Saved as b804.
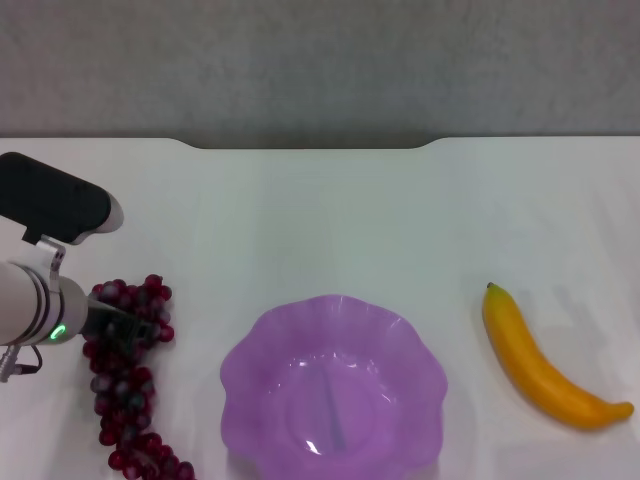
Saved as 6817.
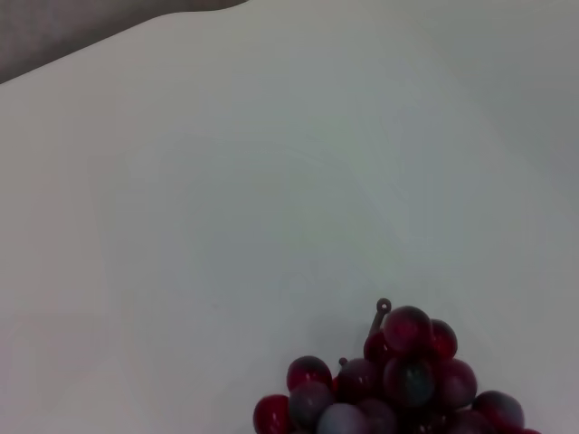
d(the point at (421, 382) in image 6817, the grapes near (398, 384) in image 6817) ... 0.7 centimeters.
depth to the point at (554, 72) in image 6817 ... 32.1 centimeters.
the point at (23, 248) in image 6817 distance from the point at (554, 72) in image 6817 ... 31.1 centimeters.
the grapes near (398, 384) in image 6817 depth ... 18.4 centimeters.
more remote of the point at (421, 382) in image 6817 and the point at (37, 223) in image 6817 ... The point at (37, 223) in image 6817.
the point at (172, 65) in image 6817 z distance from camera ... 34.3 centimeters.
